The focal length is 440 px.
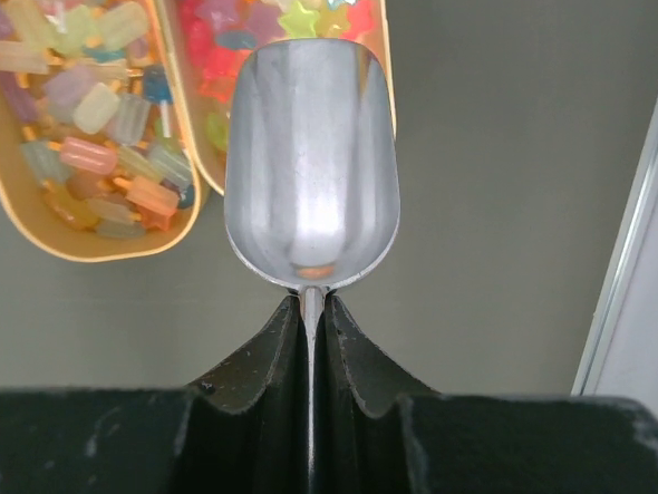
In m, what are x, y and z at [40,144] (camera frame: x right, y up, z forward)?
(-0.157, 0.056, 0.234)

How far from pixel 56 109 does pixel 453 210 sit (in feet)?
0.781

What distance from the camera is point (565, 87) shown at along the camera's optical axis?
0.255 meters

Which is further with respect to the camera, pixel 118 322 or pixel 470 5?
pixel 118 322

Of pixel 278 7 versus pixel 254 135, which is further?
pixel 278 7

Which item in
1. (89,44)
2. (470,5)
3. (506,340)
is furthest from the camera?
(506,340)

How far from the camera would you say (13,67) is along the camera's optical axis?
21.7 cm

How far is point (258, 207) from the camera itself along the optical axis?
10.9cm

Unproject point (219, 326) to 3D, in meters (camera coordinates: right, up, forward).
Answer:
(-0.077, -0.055, 0.305)

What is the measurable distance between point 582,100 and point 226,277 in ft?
0.807

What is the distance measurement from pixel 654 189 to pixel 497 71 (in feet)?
0.452

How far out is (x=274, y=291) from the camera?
11.67 inches

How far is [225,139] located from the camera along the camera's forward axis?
0.782 ft

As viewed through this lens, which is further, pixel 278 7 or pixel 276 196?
pixel 278 7

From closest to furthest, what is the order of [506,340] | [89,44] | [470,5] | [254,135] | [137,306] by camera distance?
[254,135] < [89,44] < [470,5] < [137,306] < [506,340]

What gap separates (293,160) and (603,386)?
0.349 m

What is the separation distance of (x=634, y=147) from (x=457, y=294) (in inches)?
5.64

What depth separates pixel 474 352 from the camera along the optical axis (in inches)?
12.84

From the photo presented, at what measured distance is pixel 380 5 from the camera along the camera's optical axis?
19.7cm

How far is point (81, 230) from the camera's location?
254mm

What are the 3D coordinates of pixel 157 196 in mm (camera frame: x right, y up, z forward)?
(-98, 29, 248)

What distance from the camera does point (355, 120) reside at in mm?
110

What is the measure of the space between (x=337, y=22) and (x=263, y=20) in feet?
0.123
